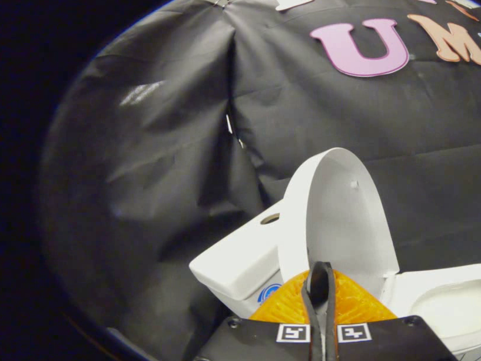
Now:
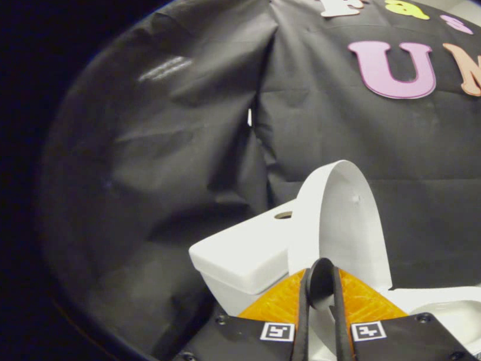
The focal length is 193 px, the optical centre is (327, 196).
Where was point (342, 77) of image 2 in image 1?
[311, 65]
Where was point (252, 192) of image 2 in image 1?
[245, 197]
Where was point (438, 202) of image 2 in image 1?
[437, 177]
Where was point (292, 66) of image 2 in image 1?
[259, 65]
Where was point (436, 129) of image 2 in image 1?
[420, 102]
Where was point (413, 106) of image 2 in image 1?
[390, 82]
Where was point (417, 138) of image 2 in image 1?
[401, 113]
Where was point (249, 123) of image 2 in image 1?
[229, 130]
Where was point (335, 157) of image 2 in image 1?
[321, 147]
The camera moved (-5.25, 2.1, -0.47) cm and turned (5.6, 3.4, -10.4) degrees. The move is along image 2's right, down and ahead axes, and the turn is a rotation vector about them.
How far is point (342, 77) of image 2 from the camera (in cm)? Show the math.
Match in image 1: (311, 65)
Lens distortion: too large to triangulate
Depth ≈ 54.2 cm
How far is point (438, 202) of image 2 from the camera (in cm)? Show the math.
Match in image 1: (437, 177)
Lens distortion: too large to triangulate
Depth ≈ 59.0 cm
